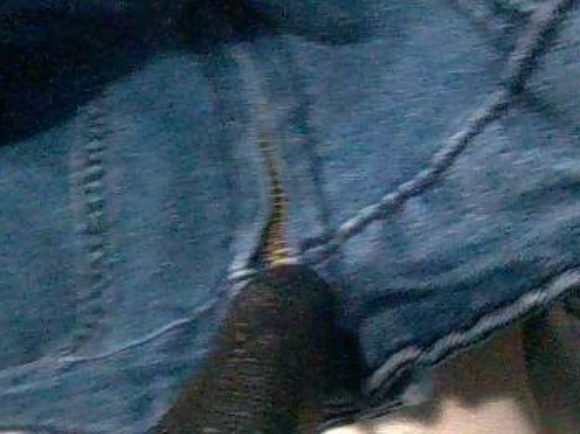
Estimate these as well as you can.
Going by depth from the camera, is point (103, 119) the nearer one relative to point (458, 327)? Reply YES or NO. NO
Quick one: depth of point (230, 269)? around 12.3 centimetres
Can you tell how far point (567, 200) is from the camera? around 8.5 centimetres
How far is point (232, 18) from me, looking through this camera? around 11.4 centimetres
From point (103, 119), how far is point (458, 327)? around 7.7 centimetres
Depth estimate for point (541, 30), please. around 8.4 centimetres
